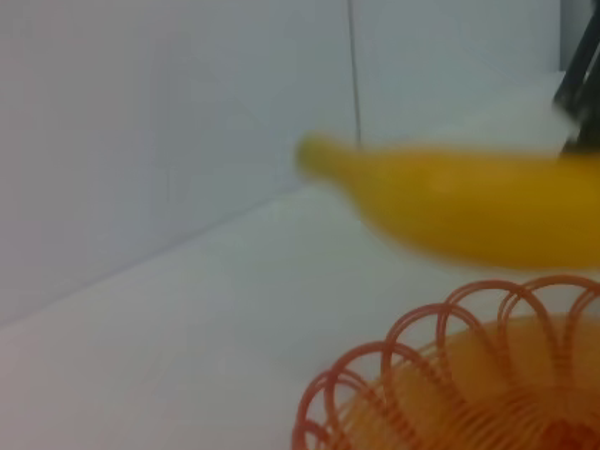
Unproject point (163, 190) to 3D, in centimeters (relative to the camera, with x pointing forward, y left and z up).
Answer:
(52.8, 8.2, 2.1)

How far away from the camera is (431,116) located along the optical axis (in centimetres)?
74.8

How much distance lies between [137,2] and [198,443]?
0.832 ft

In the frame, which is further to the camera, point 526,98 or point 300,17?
point 526,98

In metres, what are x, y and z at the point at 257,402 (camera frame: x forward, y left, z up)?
(0.378, 0.018, -0.076)

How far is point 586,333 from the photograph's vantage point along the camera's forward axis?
341 mm

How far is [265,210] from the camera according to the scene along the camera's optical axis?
597mm

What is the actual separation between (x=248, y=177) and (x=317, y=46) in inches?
4.29

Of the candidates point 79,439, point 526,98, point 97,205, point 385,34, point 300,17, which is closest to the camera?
point 79,439

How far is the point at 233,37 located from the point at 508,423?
318mm

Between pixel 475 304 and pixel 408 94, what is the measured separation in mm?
312

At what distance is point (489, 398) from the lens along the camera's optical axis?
333 millimetres

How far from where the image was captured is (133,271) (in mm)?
518

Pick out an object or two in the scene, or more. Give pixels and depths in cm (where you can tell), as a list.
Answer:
- banana (503, 207)
- basket (532, 426): 32.4 cm
- white wall (120, 69): 48.6 cm

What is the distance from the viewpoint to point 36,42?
17.46 inches

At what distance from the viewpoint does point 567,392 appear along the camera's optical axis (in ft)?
1.103

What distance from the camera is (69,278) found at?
490 mm

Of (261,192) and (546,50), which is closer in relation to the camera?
(261,192)
